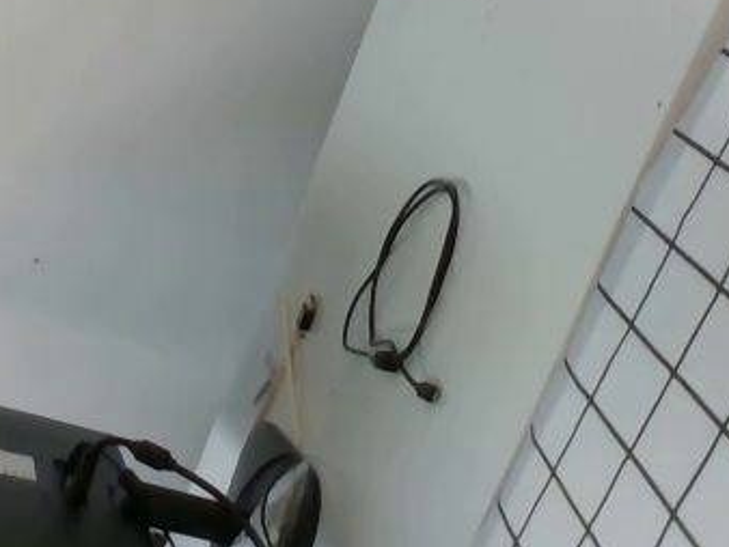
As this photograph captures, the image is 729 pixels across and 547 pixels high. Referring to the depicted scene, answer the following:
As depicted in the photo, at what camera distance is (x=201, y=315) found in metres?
1.32

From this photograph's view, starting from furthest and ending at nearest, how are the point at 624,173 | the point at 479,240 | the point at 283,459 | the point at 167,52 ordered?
the point at 167,52
the point at 283,459
the point at 479,240
the point at 624,173

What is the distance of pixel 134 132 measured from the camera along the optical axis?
123.5cm

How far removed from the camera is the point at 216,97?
124.1 cm

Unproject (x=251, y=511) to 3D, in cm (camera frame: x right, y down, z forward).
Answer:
(-8.6, 18.1, 98.5)

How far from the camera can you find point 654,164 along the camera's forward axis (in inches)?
24.76

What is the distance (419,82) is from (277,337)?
0.28m

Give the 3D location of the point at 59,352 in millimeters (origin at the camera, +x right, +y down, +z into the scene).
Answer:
(-304, 79, 1299)

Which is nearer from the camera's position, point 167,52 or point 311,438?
point 311,438

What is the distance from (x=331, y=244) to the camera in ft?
3.60

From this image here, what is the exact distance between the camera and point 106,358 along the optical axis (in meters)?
1.31

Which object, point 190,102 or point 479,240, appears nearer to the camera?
point 479,240

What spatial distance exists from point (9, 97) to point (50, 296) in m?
0.20

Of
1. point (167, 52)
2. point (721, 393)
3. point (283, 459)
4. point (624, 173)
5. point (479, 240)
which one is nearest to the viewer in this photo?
point (721, 393)

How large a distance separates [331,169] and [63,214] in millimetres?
269

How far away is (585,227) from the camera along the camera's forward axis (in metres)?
0.67

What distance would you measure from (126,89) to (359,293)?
0.38 metres

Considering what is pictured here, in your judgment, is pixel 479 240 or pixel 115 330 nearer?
pixel 479 240

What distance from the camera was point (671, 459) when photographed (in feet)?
1.74

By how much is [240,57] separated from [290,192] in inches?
5.60

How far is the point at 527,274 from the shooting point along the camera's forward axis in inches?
28.17

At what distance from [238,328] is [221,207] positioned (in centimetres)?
13.0

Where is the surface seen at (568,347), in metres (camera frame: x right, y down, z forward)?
(0.101, 0.037, 0.647)
